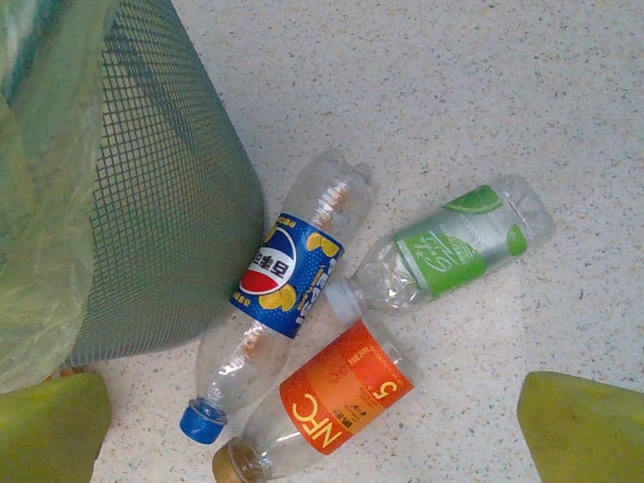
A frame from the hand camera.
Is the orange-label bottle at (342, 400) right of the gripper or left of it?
The orange-label bottle at (342, 400)? right.
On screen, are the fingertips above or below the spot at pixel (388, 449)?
The fingertips appear above the spot at pixel (388, 449) in the shot.
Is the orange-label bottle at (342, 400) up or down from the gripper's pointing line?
Go down.
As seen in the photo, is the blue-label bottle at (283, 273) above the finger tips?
Yes.
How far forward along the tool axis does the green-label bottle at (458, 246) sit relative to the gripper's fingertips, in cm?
Close to 18 centimeters.
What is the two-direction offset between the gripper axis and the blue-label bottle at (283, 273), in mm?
Aligning the claw with the blue-label bottle at (283, 273) in the gripper frame takes 18 millimeters left and 77 millimeters down.
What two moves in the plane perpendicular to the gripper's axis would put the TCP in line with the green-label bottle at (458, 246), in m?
The gripper should go 0.10 meters right and 0.05 meters down.
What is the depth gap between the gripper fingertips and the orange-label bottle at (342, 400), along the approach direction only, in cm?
The orange-label bottle at (342, 400): 12 centimeters.
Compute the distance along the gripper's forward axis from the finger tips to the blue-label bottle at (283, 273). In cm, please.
18 centimeters more.
